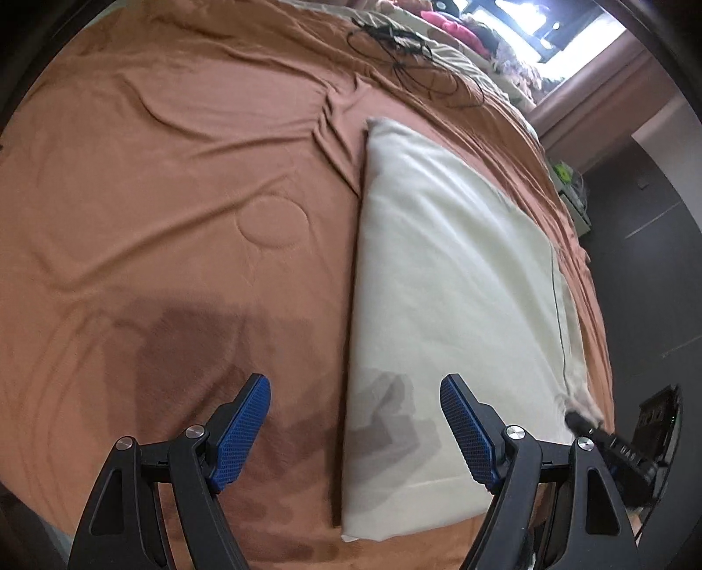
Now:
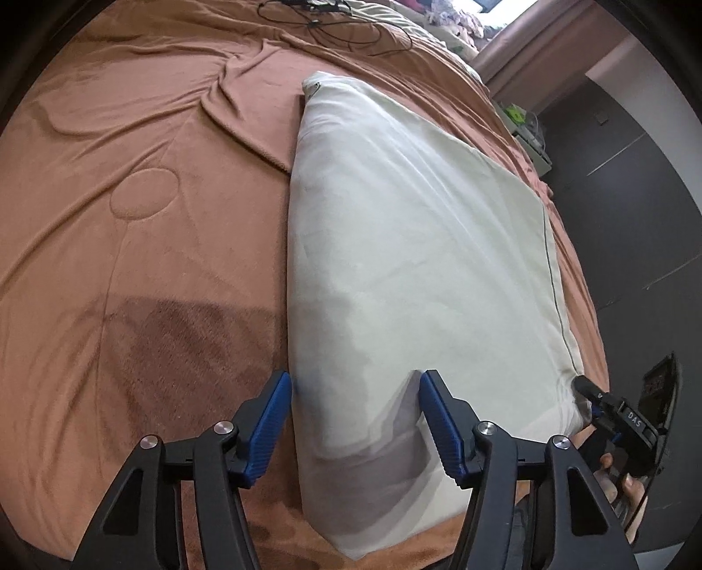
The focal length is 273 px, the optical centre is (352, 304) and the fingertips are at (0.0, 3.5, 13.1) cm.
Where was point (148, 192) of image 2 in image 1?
[279, 223]
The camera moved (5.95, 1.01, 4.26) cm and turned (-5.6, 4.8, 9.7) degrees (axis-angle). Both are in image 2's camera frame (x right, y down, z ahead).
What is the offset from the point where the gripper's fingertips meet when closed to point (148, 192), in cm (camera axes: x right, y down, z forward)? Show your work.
In image 1: (279, 223)
Lens distortion: too large to triangulate
Depth ≈ 13.1 cm
Right of the camera ≈ -13.6 cm
Down from the camera ≈ -7.4 cm
From the fingertips = (right, down, depth) - fingertips = (-13.6, -7.4, 13.1) - (0.0, 3.5, 13.1) = (-13.6, -10.9, 0.0) cm
If I closed now, would that point be between the fingertips? no
